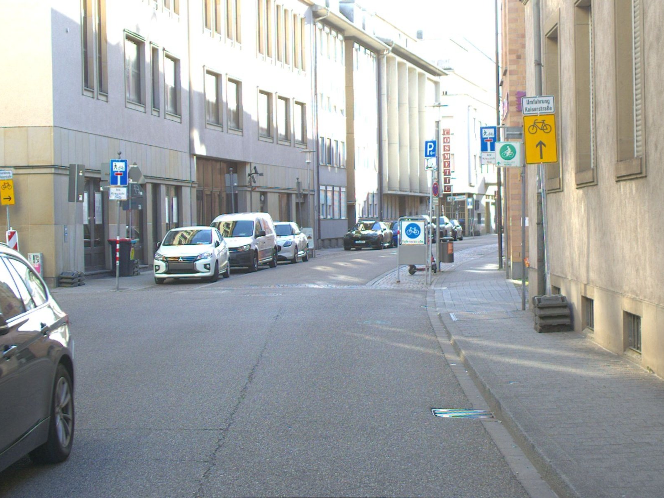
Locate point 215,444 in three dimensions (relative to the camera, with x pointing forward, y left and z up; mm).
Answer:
(9956, 819, -1358)

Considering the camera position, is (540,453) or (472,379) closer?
(540,453)

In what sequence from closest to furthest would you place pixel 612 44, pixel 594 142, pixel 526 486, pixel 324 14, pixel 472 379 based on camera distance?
1. pixel 526 486
2. pixel 472 379
3. pixel 612 44
4. pixel 594 142
5. pixel 324 14

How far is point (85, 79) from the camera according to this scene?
121ft

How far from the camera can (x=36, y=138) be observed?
35.3m

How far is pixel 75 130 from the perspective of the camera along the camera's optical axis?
35.9 m

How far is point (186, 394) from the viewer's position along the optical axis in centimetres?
1286

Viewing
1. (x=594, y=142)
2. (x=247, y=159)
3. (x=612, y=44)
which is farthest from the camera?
(x=247, y=159)

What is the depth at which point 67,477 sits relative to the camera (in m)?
8.67

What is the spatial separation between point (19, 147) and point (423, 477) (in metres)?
28.2

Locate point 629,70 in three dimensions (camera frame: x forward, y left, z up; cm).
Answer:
(1446, -302, 180)

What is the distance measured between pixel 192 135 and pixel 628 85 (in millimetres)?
35273

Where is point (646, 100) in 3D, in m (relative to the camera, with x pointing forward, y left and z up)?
(14.47, -3.19, 1.50)

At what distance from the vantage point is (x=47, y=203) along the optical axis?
35.3 meters

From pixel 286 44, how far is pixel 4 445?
185 feet

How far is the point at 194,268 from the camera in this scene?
36.9m

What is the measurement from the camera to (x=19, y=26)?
35.3 m

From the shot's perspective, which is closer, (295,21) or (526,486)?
(526,486)

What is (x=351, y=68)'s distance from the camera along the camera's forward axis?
75137mm

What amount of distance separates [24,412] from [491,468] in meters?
3.10

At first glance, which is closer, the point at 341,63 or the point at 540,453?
the point at 540,453

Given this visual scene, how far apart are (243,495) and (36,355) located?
1430 mm

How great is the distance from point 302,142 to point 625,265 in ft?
167
